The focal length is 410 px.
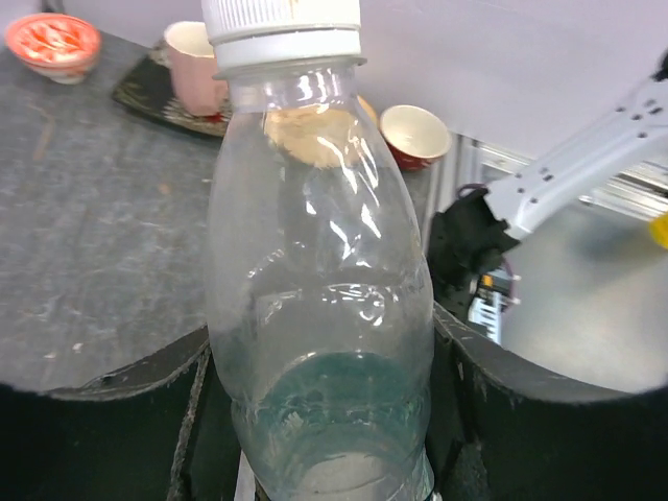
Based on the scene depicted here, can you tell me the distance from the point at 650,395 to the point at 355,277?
51 millimetres

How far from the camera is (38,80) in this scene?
0.607 meters

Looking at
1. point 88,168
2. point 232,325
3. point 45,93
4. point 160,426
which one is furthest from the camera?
point 45,93

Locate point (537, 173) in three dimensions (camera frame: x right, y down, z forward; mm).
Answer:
(208, -83, 429)

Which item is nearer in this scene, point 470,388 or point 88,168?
point 470,388

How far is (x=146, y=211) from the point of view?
1.756ft

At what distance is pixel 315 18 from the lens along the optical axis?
2.87 inches

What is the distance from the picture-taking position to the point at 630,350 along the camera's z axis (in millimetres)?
599

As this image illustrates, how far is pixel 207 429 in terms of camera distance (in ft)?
0.284

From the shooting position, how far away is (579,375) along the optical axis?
1.828 ft

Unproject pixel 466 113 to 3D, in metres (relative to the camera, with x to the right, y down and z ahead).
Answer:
(0.225, -0.248, 0.729)

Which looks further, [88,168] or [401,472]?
[88,168]

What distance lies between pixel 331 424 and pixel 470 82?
71.3 centimetres

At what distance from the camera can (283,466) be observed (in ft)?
0.280

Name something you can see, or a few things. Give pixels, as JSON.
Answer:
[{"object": "clear bottle", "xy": [313, 271]}]

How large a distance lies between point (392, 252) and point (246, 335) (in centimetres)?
3.5

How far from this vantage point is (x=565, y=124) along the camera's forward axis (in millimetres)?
699

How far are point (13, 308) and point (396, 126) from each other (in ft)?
1.866
